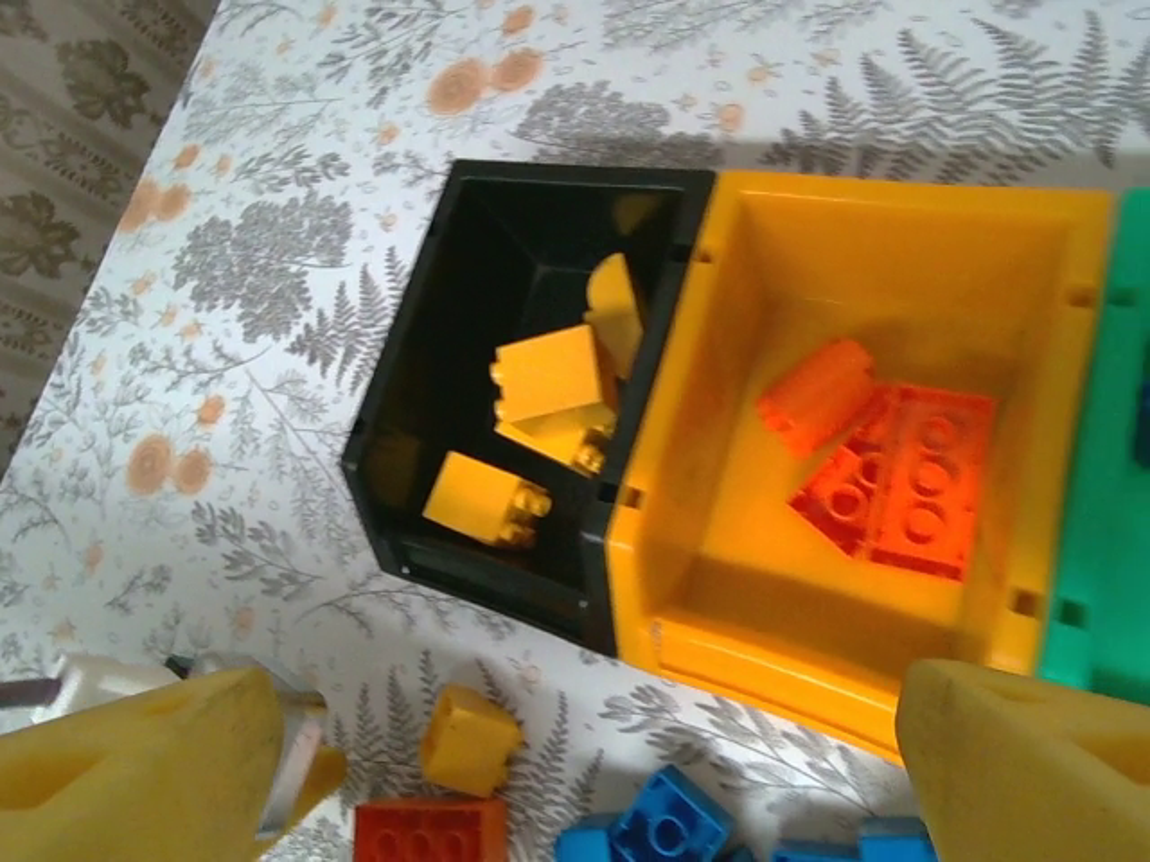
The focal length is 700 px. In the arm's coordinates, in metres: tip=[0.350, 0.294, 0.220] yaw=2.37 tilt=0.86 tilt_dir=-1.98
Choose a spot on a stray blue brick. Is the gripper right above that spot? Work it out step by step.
Stray blue brick: at (672, 821)
Where the gripper would land: (771, 689)
Offset right in the image ≈ -0.043 m
Offset up in the image ≈ -0.045 m
Image right, in the arm's axes = (cos(yaw), sin(yaw)) = (cos(2.37), sin(2.37)) = (-0.717, 0.697)
Image up, in the arm's axes = (-sin(yaw), cos(yaw)) = (-0.697, -0.717)
Move = offset right × image right + offset up × image up = -0.043 × (-0.717, 0.697) + (-0.045) × (-0.697, -0.717) = (0.062, 0.002) m
Target = tip + move = (0.350, 0.294) + (0.062, 0.002) = (0.412, 0.296) m
Length of the move = √(0.062² + 0.002²) = 0.062 m
Lined up (within 0.02 m)? 0.062 ≥ 0.02, so no
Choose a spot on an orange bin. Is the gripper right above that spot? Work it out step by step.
Orange bin: at (967, 288)
Where the gripper would land: (771, 689)
Offset right in the image ≈ 0.084 m
Offset up in the image ≈ 0.133 m
Image right, in the arm's axes = (cos(yaw), sin(yaw)) = (cos(2.37), sin(2.37)) = (-0.717, 0.697)
Image up, in the arm's axes = (-sin(yaw), cos(yaw)) = (-0.697, -0.717)
Move = offset right × image right + offset up × image up = 0.084 × (-0.717, 0.697) + 0.133 × (-0.697, -0.717) = (-0.153, -0.037) m
Target = tip + move = (0.350, 0.294) + (-0.153, -0.037) = (0.197, 0.257) m
Length of the move = √((-0.153)² + (-0.037)²) = 0.157 m
Lined up (within 0.02 m)? 0.157 ≥ 0.02, so no
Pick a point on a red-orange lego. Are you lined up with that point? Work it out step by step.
Red-orange lego: at (398, 830)
Where the gripper would land: (771, 689)
Offset right in the image ≈ -0.161 m
Offset up in the image ≈ -0.052 m
Image right, in the arm's axes = (cos(yaw), sin(yaw)) = (cos(2.37), sin(2.37)) = (-0.717, 0.697)
Image up, in the arm's axes = (-sin(yaw), cos(yaw)) = (-0.697, -0.717)
Move = offset right × image right + offset up × image up = -0.161 × (-0.717, 0.697) + (-0.052) × (-0.697, -0.717) = (0.152, -0.075) m
Target = tip + move = (0.350, 0.294) + (0.152, -0.075) = (0.502, 0.219) m
Length of the move = √(0.152² + (-0.075)²) = 0.169 m
Lined up (within 0.02 m)? 0.169 ≥ 0.02, so no
